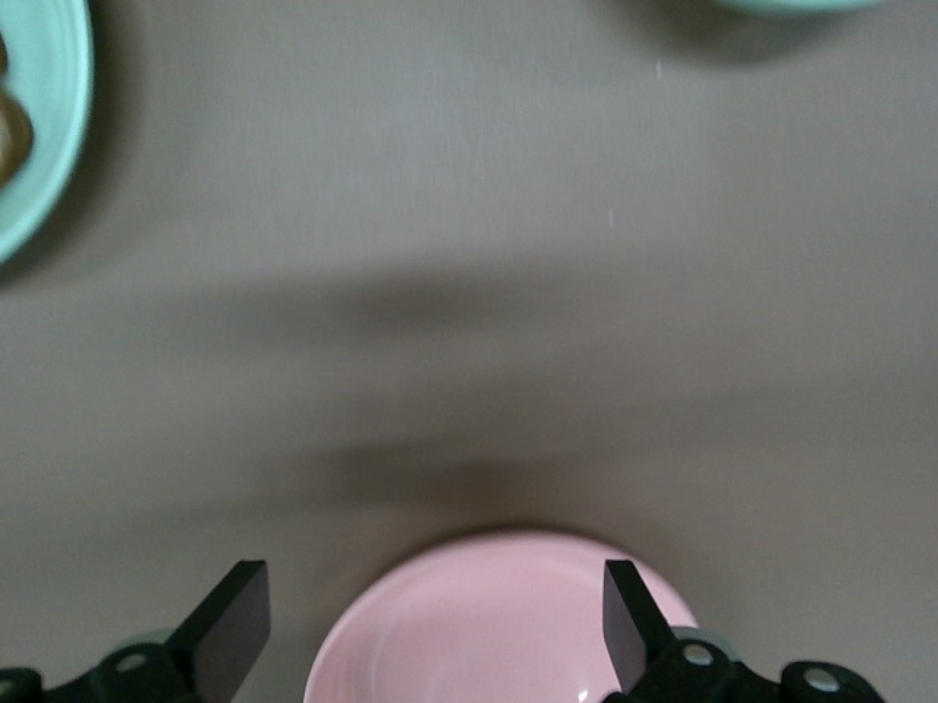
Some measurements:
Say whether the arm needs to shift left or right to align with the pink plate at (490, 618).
right
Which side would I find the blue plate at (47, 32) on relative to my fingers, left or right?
left
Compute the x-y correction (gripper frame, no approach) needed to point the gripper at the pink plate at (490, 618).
right by 1.8cm; down by 7.7cm
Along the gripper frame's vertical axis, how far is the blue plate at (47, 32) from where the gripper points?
up by 17.4cm
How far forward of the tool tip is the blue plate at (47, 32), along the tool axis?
5.3cm
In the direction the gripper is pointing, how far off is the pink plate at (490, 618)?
10.9cm
